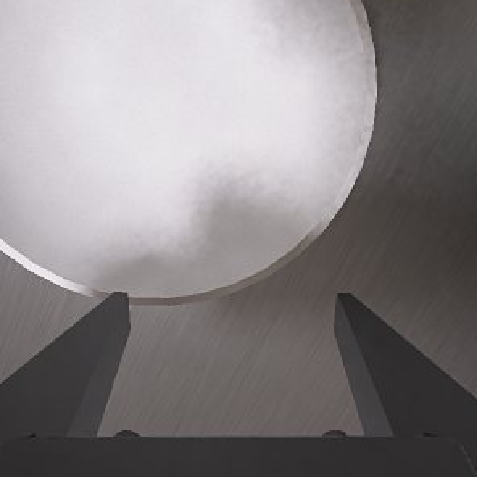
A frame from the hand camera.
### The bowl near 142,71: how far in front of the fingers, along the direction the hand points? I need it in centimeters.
4.9 centimeters

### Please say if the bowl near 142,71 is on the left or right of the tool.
Left

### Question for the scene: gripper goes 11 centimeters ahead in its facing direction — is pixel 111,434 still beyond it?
No

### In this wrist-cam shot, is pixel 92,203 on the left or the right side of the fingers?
Left

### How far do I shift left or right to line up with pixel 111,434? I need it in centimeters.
Left: 5.8 centimeters

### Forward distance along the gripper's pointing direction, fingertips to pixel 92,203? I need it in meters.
0.037 meters

